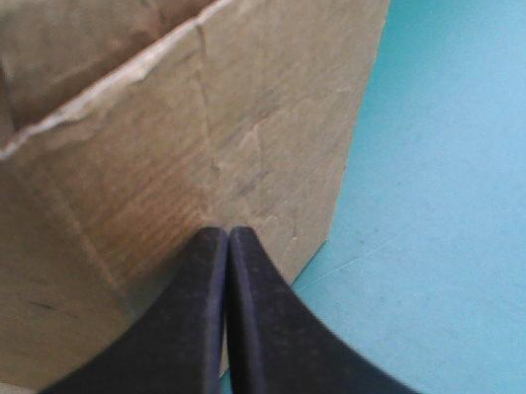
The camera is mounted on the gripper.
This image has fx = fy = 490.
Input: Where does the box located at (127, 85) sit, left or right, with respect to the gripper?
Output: Left
